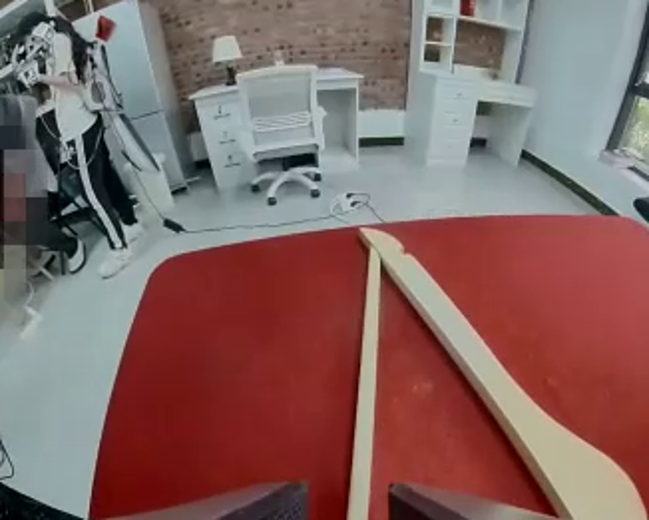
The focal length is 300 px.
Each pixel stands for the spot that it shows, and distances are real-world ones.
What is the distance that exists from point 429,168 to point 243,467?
9.533 feet

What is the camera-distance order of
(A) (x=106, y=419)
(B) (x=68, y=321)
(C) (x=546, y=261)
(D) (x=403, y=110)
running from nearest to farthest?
1. (A) (x=106, y=419)
2. (C) (x=546, y=261)
3. (B) (x=68, y=321)
4. (D) (x=403, y=110)

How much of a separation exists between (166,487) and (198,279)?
6.38 inches

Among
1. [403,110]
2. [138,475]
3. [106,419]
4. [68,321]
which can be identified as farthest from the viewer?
[403,110]

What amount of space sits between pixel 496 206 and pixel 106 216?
8.708 feet

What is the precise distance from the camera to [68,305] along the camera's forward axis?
159.0 centimetres

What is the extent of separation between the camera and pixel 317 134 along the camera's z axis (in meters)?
2.02

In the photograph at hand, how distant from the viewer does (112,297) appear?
160.4 centimetres

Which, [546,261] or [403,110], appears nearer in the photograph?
[546,261]

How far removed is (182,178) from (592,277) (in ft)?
9.37

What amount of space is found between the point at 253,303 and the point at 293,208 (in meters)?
1.98

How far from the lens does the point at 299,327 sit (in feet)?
0.63

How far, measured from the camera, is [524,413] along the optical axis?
0.12 m

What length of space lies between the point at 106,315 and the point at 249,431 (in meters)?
1.81

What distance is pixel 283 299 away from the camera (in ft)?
0.71

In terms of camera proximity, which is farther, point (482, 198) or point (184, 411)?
point (482, 198)

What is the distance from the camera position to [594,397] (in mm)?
130

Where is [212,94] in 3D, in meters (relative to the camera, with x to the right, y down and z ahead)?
(-0.818, -1.239, 2.138)

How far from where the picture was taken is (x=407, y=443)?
4.92 inches

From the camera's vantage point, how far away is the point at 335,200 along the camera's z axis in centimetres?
216.9

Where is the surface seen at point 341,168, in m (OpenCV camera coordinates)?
(0.142, -0.807, 2.685)

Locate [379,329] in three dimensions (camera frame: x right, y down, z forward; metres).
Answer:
(0.035, 0.043, 0.185)

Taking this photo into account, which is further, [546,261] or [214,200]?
[214,200]
